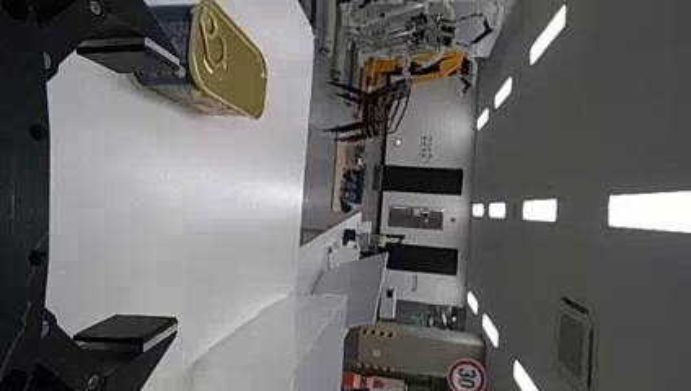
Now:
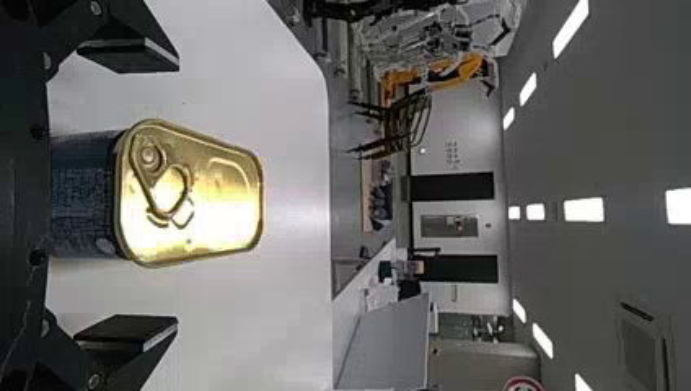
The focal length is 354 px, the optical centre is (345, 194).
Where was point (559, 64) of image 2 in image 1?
[534, 71]
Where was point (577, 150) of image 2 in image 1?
[541, 154]
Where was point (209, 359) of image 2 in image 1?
[207, 217]
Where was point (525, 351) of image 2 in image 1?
[473, 339]
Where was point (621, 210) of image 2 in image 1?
[572, 212]
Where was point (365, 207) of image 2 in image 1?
[337, 188]
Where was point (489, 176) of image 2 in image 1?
[459, 173]
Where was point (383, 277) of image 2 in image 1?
[347, 240]
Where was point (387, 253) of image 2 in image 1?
[353, 222]
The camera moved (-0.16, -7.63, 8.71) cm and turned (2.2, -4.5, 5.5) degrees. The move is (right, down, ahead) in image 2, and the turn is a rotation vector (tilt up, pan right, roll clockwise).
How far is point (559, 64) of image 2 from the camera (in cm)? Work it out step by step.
Same point in image 1: (534, 71)
Lens distortion: small
Without the rotation = (534, 71) rotated by (-2.2, 4.5, -5.5) degrees = (556, 62)
Parallax in x = 556 − 559 = -3 px, too small to triangulate
Depth ≈ 535.3 cm
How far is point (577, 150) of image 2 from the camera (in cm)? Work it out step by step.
Same point in image 1: (541, 154)
Lens distortion: small
Without the rotation = (541, 154) rotated by (-2.2, 4.5, -5.5) degrees = (574, 145)
Parallax in y = 145 − 150 = -5 px, too small to triangulate
Depth ≈ 476.0 cm
